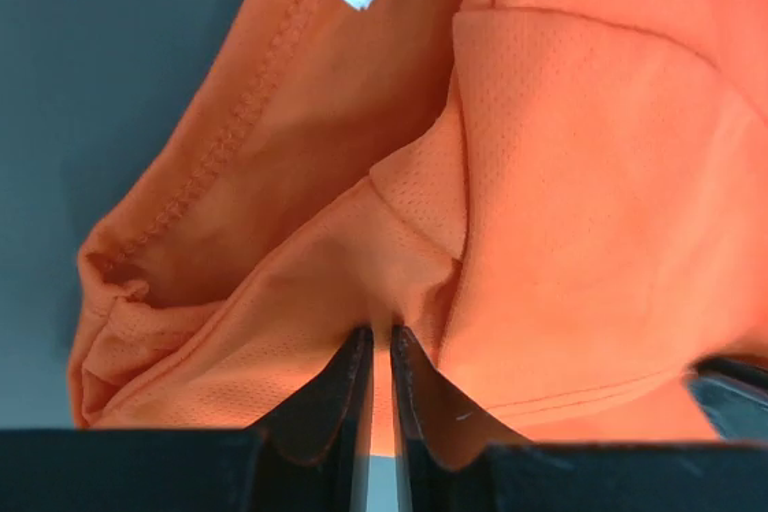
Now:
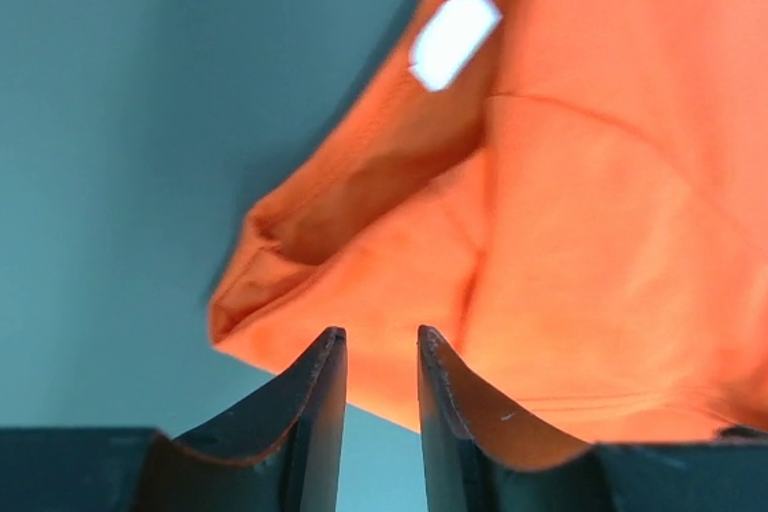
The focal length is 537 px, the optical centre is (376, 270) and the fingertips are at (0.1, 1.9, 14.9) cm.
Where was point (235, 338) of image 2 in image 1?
[115, 414]
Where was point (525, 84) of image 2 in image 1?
out of view
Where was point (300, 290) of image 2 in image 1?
[200, 339]
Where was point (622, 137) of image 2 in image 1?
[666, 57]
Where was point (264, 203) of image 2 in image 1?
[106, 228]
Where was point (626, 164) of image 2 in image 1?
[670, 98]
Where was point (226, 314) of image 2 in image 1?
[97, 381]
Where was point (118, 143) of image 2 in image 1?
out of view
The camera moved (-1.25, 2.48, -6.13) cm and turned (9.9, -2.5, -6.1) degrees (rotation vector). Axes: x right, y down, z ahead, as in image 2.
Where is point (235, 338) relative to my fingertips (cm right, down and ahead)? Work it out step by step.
Match in image 1: (115, 414)
Lens distortion: small
Without the rotation = (115, 414) rotated by (-9.9, 2.5, 6.1) degrees = (110, 485)
Parallax in y = 485 - 338 = 147 px
Pixels from centre = 485 - 270 = 215 px
Depth = (focal length * move down - pixels from centre * move ahead) / parallax = (537 * 2.48 - 215 * (-6.13)) / 147 = (1331.76 - (-1317.95)) / 147 = 2649.71 / 147 = 18.0 cm
Right of the camera = (x - centre x) * depth / focal length = (235 - 376) * 18.0 / 537 = -4.7 cm
Down from the camera = (y - centre y) * depth / focal length = (338 - 270) * 18.0 / 537 = 2.3 cm
Offset = (right, down, depth) - fingertips = (-4.7, 2.3, 18.0) - (0.1, 1.9, 14.9) = (-4.8, 0.4, 3.1) cm
Between the fingers? no
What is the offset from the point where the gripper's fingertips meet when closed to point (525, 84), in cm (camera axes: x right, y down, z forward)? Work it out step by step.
Match in image 1: out of view, so can't triangulate
Depth by eye ≈ 15.2 cm
Right of the camera = (x - centre x) * depth / focal length = (525 - 376) * 15.2 / 537 = 4.2 cm
Down from the camera = (y - centre y) * depth / focal length = (84 - 270) * 15.2 / 537 = -5.3 cm
Offset = (right, down, depth) - fingertips = (4.2, -5.3, 15.2) - (0.1, 1.9, 14.9) = (4.1, -7.2, 0.3) cm
Between the fingers? no
